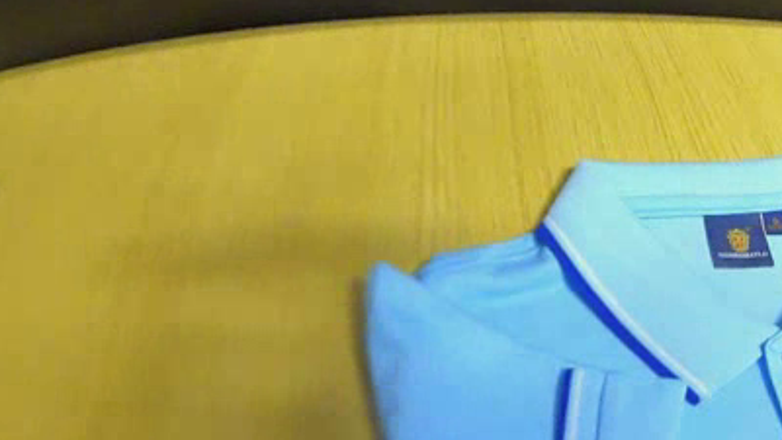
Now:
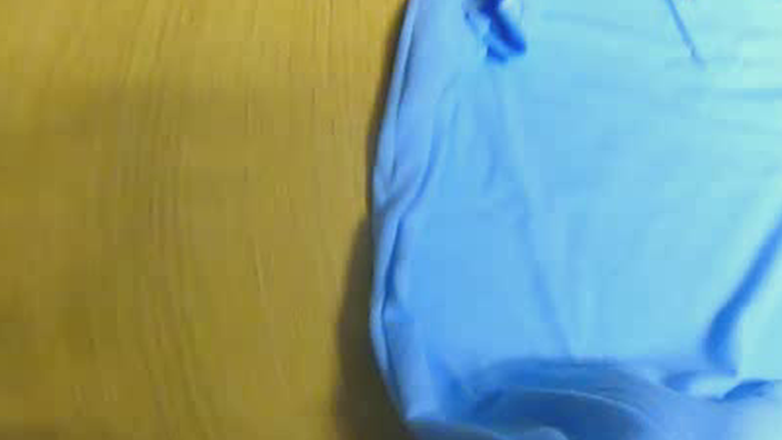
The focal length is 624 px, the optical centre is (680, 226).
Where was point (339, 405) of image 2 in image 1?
out of view
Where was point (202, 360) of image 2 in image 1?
out of view
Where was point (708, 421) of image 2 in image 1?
out of view
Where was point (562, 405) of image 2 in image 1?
out of view
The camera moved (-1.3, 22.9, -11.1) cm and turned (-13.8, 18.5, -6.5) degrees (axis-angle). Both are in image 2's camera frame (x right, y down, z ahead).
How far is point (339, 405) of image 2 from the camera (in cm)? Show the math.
Same point in image 1: out of view, so can't triangulate
Depth ≈ 16.1 cm
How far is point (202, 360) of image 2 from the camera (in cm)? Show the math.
Same point in image 1: out of view, so can't triangulate
Depth ≈ 14.2 cm
